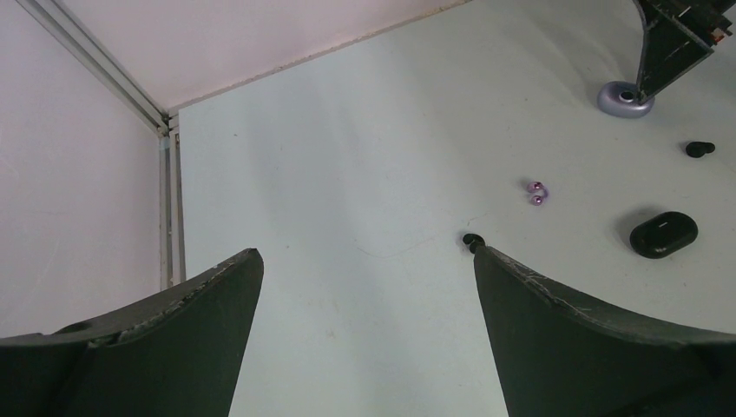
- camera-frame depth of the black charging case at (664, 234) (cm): 39
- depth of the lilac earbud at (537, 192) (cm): 46
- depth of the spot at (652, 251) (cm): 38
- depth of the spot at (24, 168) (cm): 39
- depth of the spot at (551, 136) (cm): 49
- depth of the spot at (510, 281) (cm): 11
